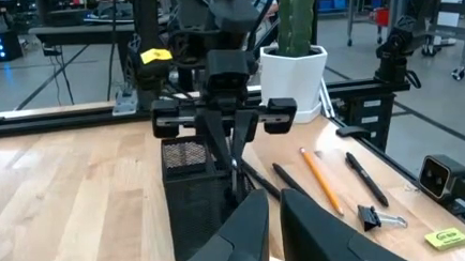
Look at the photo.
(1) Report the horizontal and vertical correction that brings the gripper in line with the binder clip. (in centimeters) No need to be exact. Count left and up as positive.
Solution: [-15, -17]
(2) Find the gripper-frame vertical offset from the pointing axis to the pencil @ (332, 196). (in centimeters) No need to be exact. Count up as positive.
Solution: -17
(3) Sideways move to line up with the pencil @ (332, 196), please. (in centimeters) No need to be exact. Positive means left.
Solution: -11
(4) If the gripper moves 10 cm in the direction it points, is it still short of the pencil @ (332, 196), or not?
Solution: yes
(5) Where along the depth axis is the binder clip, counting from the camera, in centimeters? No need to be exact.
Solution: 40
